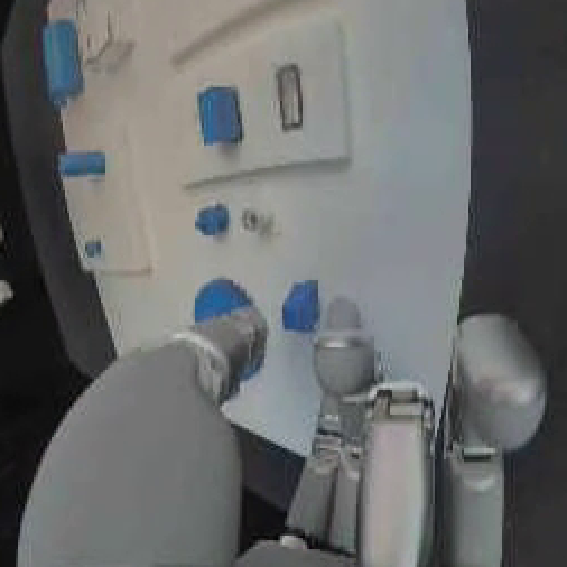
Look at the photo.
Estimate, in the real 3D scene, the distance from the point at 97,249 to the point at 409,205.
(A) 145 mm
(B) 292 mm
(B) 292 mm
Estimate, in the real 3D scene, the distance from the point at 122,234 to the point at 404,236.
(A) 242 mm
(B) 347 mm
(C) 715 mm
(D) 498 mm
(A) 242 mm
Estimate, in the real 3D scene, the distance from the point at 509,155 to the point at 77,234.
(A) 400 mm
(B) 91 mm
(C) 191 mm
(A) 400 mm
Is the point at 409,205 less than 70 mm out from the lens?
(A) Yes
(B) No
(B) No
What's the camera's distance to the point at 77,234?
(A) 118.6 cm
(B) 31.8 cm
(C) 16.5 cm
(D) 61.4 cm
(B) 31.8 cm
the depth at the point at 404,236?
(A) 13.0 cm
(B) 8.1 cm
(A) 13.0 cm
